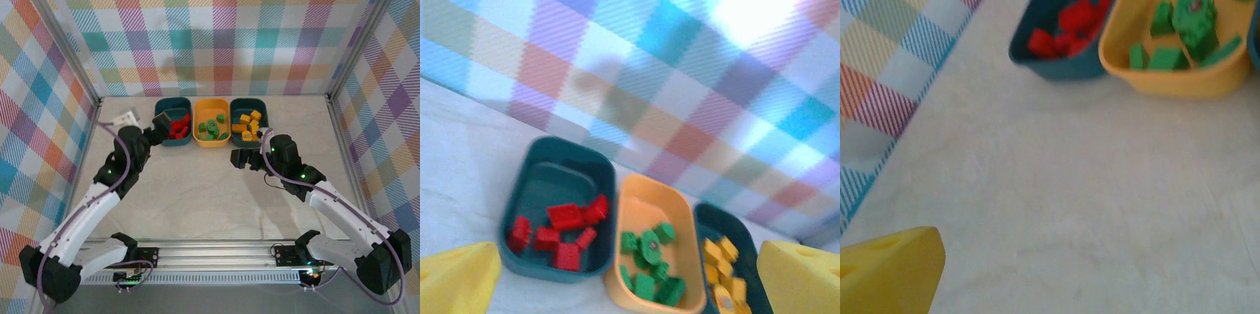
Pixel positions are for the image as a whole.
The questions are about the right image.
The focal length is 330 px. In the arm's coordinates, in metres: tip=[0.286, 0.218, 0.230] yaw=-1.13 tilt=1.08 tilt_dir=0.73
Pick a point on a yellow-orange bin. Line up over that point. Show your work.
Yellow-orange bin: at (1188, 81)
Spot straight below the gripper: (1235, 291)
Error right in the picture ≈ 0.003 m
Error up in the picture ≈ 0.169 m
Picture right, in the arm's axes = (cos(yaw), sin(yaw)) = (cos(-1.13), sin(-1.13)) = (0.427, -0.904)
Picture up, in the arm's axes = (-sin(yaw), cos(yaw)) = (0.904, 0.427)
Move = error right * picture right + error up * picture up = 0.003 * (0.427, -0.904) + 0.169 * (0.904, 0.427) = (0.154, 0.069) m
New position = tip + move = (0.286, 0.218) + (0.154, 0.069) = (0.440, 0.287) m
Distance to move = sqrt(0.154^2 + 0.069^2) = 0.169 m
Lined up before moving (within 0.02 m)? 0.169 >= 0.02, so no
